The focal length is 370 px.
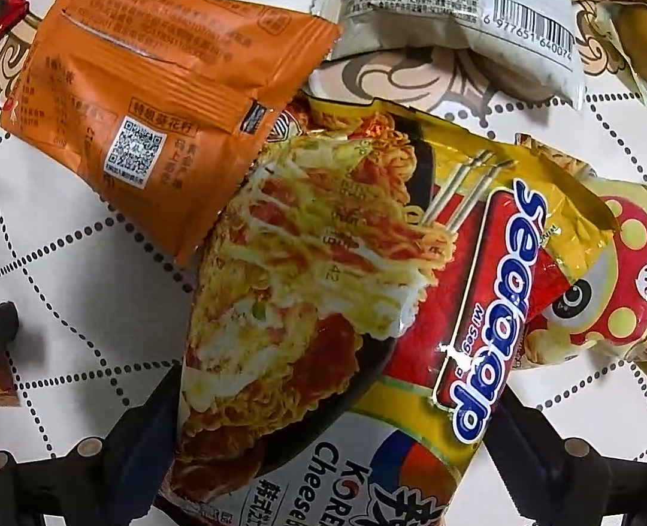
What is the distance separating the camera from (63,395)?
0.360 feet

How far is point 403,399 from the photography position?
64mm

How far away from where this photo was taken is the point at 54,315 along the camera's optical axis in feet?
0.356

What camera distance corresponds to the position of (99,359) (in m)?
0.110

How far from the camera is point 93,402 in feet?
0.361

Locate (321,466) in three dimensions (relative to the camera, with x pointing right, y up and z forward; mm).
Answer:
(-1, -40, 65)

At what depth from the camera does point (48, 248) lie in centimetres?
10.7

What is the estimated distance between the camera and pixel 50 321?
10.8cm

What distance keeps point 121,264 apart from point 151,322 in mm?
22

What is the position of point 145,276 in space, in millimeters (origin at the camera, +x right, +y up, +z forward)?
(-58, -4, 110)

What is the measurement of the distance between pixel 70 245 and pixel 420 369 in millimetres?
118

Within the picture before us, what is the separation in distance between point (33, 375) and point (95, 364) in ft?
0.115

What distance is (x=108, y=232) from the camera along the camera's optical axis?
108mm

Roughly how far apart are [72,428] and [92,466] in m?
0.075
